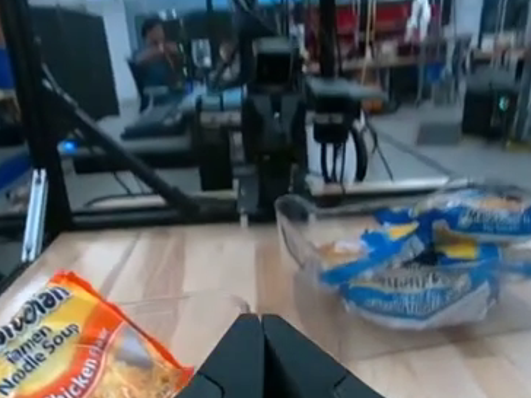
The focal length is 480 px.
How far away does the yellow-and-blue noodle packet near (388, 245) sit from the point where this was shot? It's roughly 43.3 centimetres from the lens.
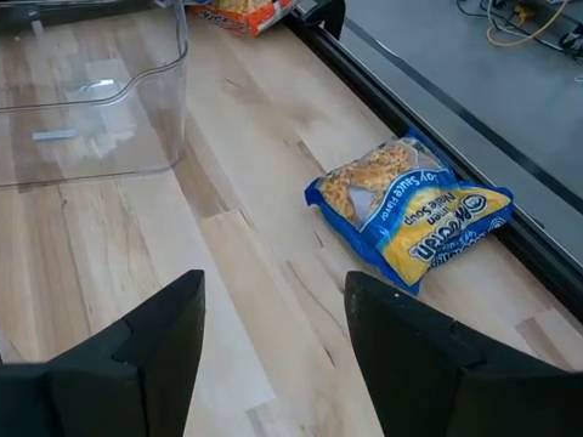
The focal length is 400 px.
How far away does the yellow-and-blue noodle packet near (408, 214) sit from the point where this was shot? It's roughly 30.4 centimetres from the lens.
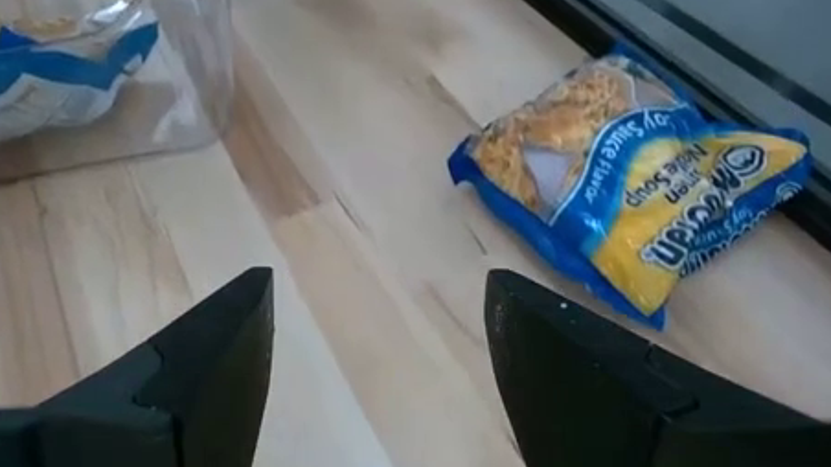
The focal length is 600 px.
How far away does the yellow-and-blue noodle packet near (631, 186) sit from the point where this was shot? It's roughly 26.4 centimetres from the lens.
